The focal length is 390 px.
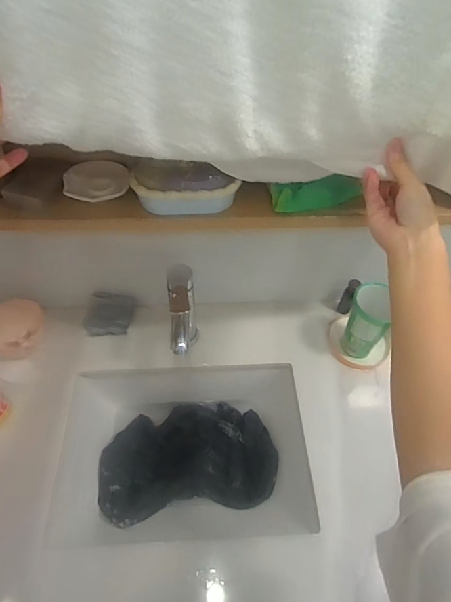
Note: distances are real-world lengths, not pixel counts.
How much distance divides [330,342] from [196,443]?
1.056ft

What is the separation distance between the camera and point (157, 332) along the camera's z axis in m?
0.753

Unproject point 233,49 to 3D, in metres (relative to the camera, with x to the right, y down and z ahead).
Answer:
(0.006, -0.191, 0.295)

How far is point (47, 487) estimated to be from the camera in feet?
1.935

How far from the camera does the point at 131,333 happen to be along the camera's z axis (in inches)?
29.43

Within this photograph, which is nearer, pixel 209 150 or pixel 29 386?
pixel 209 150

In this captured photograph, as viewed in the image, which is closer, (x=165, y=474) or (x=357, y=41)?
(x=357, y=41)

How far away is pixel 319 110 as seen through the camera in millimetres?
339

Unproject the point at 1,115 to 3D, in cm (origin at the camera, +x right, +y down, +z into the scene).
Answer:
(-18.3, -15.2, 31.7)

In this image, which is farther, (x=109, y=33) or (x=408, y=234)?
(x=408, y=234)

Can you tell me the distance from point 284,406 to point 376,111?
51.2cm

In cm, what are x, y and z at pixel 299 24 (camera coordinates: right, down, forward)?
(5.4, -20.1, 28.2)

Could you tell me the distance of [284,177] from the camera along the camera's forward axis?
48.5 cm

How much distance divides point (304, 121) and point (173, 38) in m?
0.129

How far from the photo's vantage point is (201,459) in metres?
0.729

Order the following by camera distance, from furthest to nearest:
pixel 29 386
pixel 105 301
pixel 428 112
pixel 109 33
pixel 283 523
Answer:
pixel 105 301 > pixel 29 386 > pixel 283 523 > pixel 428 112 > pixel 109 33

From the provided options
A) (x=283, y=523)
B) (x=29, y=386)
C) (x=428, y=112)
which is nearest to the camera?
(x=428, y=112)

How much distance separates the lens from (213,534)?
0.625 meters

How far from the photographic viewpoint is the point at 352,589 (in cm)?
51.1

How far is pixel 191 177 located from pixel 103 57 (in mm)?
191

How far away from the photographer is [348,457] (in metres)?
0.634

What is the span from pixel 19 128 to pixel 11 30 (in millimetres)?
79

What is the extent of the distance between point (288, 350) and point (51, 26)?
1.959 feet
